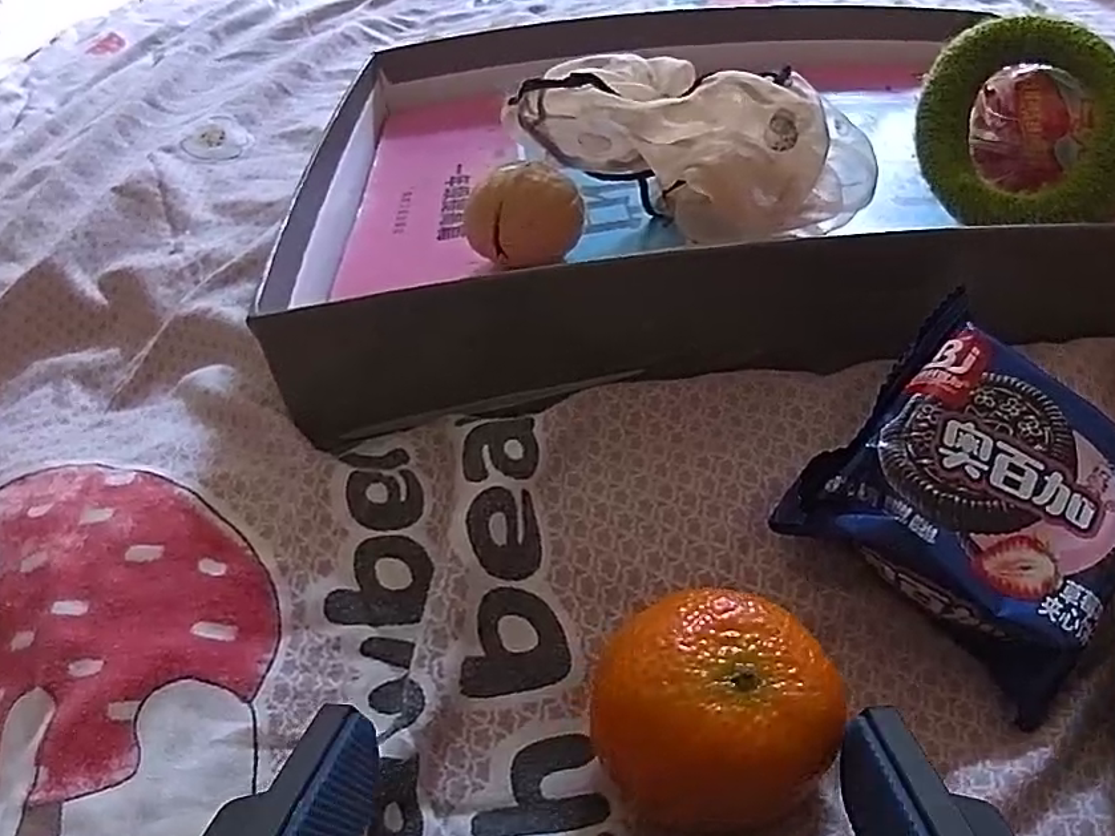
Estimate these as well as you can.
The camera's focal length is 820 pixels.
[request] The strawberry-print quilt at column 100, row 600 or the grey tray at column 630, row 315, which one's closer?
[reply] The strawberry-print quilt.
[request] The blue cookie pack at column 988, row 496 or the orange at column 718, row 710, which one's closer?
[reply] The orange.
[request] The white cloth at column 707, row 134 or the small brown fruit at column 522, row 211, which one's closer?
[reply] The white cloth.
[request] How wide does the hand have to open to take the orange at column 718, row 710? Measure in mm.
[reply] 38 millimetres.
